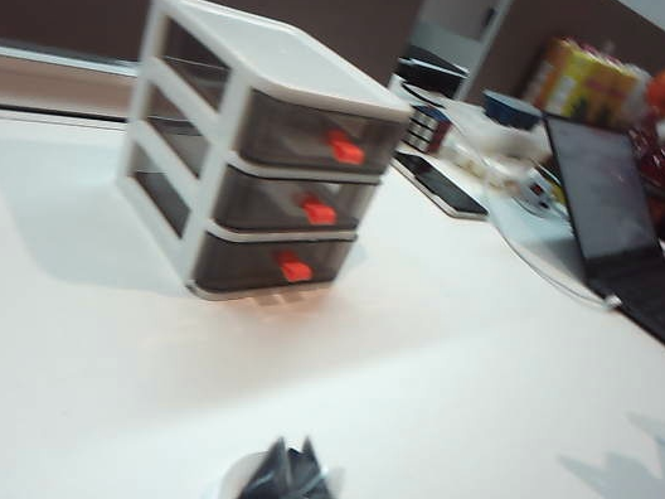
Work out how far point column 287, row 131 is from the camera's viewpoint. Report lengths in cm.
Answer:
35.0 cm
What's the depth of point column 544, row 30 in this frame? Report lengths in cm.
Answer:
102.7 cm
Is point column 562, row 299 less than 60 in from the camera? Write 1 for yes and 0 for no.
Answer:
1
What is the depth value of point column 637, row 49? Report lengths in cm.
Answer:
118.1 cm
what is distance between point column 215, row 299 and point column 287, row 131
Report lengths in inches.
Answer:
5.2 in
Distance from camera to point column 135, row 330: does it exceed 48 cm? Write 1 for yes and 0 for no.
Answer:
0
